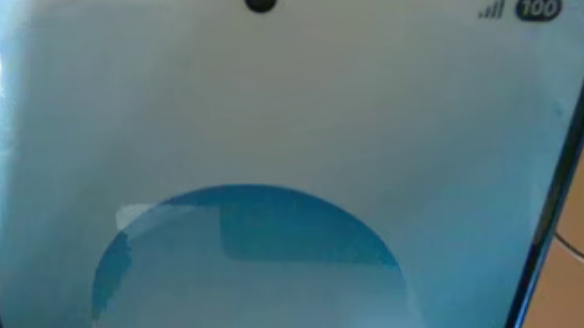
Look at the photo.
Is the separation between point [8, 298] and the camera under 3.7 cm? Reply YES or NO.
Answer:
NO
I need the actual distance from point [8, 298] to point [119, 159], not the on-screen one. A rough figure will do.
Answer:
3 cm
Tell me the distance from the viewpoint to point [287, 2]. A rough figure will do.
Answer:
6 cm
depth from camera for point [536, 54]
A rough figure will do.
Answer:
7 cm
What depth does the camera see point [100, 116] at? A rough figure will do.
Answer:
7 cm
Distance of point [256, 154] from camera < 4 cm? Reply YES or NO.
Answer:
NO
Distance of point [346, 112] from camera < 4 cm? Reply YES or NO.
Answer:
NO
